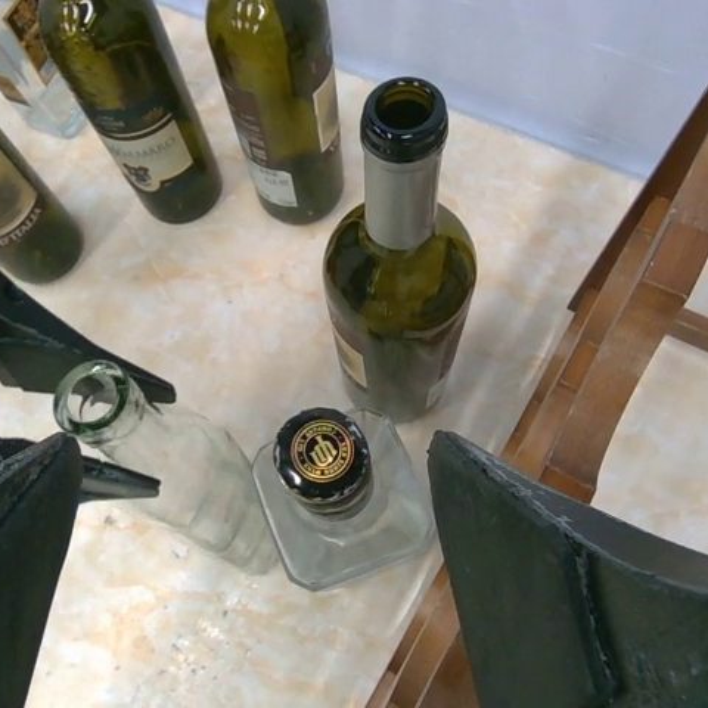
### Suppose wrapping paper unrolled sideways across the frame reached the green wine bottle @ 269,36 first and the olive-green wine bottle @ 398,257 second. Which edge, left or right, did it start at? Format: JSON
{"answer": "left"}

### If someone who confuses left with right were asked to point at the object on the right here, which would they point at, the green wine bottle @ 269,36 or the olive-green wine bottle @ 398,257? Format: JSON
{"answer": "the green wine bottle"}

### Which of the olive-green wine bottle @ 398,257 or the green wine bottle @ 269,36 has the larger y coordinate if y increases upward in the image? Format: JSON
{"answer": "the green wine bottle"}

